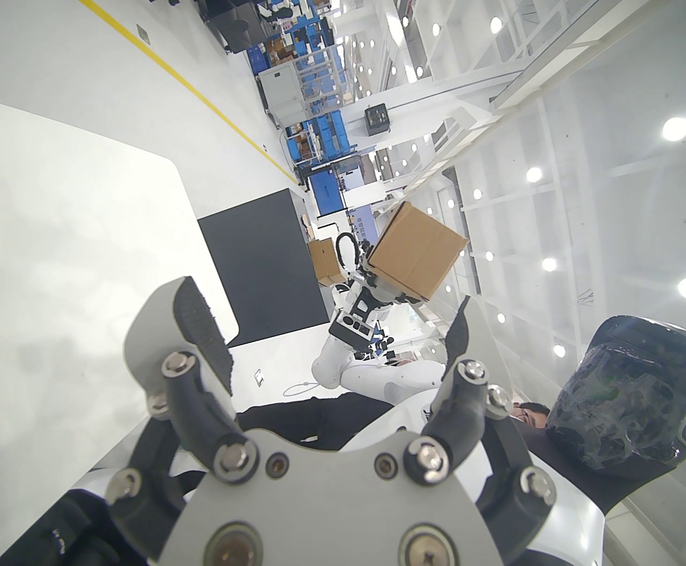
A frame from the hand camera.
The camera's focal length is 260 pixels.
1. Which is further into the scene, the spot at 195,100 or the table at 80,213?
The spot at 195,100.
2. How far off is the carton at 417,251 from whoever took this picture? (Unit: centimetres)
About 27.8 centimetres.
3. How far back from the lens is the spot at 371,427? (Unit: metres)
About 0.421 metres.
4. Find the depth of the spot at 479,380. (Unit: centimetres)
About 7.7 centimetres.
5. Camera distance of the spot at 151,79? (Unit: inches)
About 71.5 inches.
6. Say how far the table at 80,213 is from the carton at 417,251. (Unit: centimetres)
About 61.2 centimetres.
